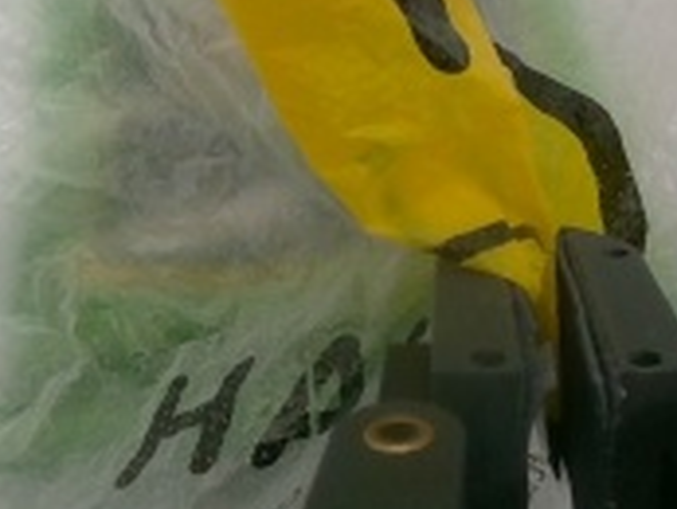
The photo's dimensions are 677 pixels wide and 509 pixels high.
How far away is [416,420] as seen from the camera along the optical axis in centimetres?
7.3

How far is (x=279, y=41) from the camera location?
98mm

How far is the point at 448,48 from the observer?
0.317ft

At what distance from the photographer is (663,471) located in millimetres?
73

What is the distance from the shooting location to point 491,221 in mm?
104

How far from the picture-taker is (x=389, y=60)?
97mm
